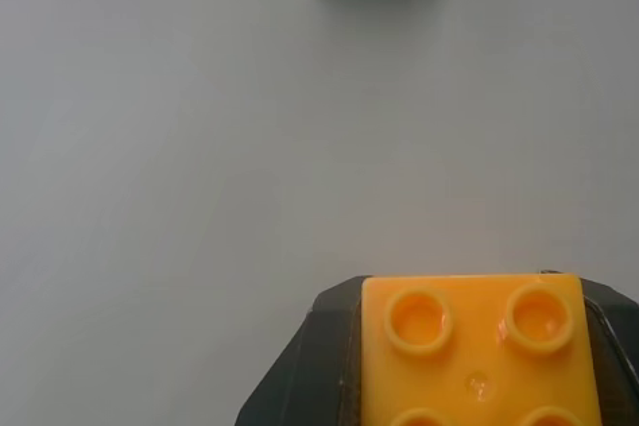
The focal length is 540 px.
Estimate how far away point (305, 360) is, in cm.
6.9
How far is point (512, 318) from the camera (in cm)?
7.3
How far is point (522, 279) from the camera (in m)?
0.077
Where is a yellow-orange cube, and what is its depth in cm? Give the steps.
Position in the image: (481, 422)
Edge pixels: (361, 394), (596, 394)
Size in pixels = 596 − 361 = 235 px
Physical size ≈ 3.2 cm
Depth = focal length × physical size / size in pixels = 540 × 3.2 / 235 = 7.4 cm
